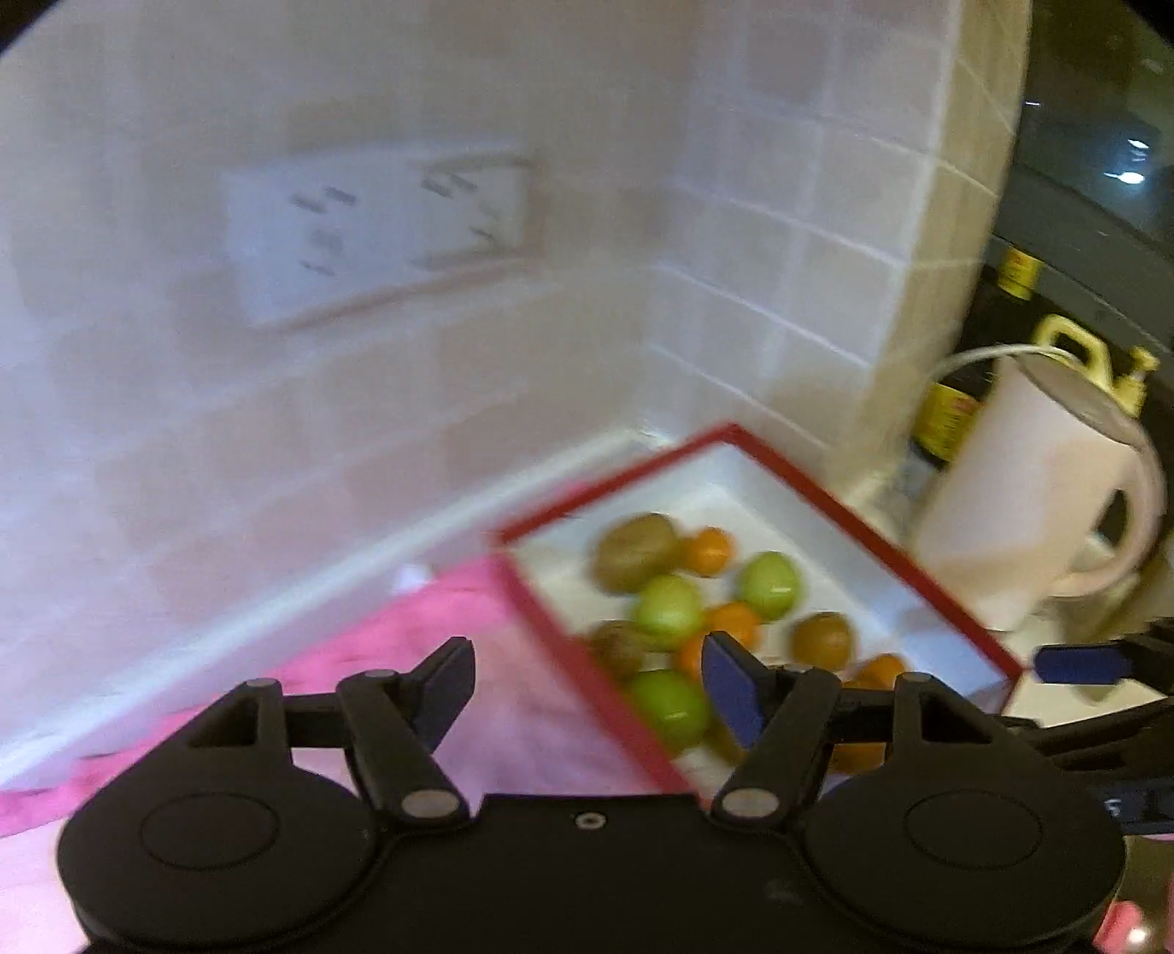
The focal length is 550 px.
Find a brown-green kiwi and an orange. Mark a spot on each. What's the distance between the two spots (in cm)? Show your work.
Brown-green kiwi: pixel (642, 548), depth ≈ 35.9 cm
Orange: pixel (706, 555), depth ≈ 38.4 cm
Difference in the image plane ≈ 5.0 cm
Depth difference = 38.4 - 35.9 = 2.5 cm
Total distance = √(difference in the image plane² + depth difference²) = √(5.0² + 2.5²) = 5.6 cm
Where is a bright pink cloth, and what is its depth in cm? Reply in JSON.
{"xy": [527, 737], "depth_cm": 30.2}
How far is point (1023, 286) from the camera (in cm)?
38.4
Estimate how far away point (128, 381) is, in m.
0.194
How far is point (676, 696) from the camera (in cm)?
28.5
